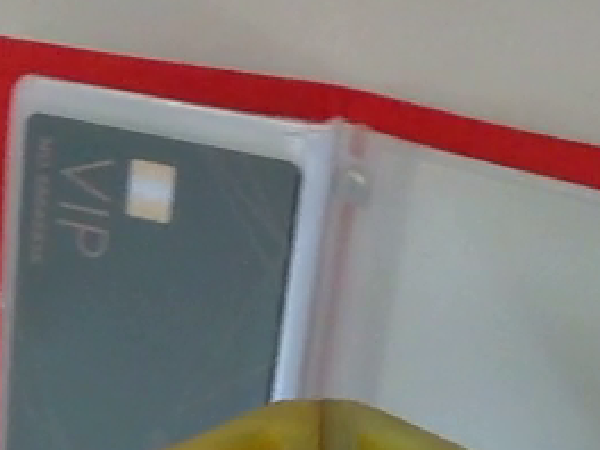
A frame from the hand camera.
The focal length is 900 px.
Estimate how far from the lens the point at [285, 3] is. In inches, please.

Depth: 6.6 in.

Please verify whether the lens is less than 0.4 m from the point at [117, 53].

Yes

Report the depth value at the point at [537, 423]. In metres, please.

Its depth is about 0.157 m.

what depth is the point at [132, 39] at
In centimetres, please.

I'd say 18.9 cm.

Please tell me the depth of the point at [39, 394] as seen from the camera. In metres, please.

0.198 m, roughly.

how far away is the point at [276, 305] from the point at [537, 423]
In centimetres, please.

It's about 5.0 cm.

